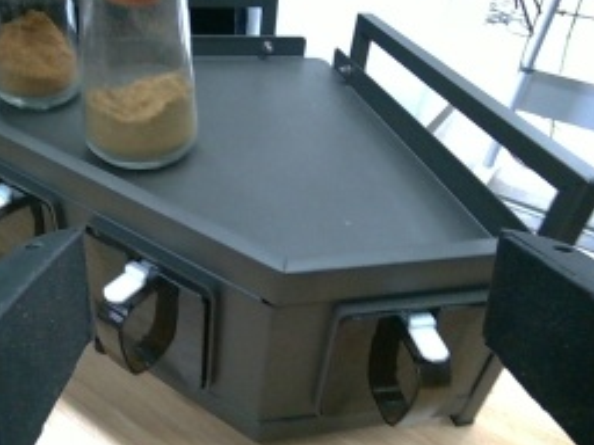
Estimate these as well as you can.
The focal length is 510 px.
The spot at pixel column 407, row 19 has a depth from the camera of 179.4 centimetres.
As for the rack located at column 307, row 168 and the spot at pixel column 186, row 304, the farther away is the rack located at column 307, row 168.
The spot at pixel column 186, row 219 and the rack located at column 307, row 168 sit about 9.6 centimetres from each other.
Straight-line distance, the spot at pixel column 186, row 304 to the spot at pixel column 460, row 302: 10.8 centimetres.
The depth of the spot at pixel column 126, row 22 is 21.7 centimetres.
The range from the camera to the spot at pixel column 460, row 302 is 20.5 centimetres.
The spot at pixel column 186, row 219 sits 19.3 centimetres from the camera.
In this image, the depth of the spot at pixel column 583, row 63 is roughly 199.5 centimetres.
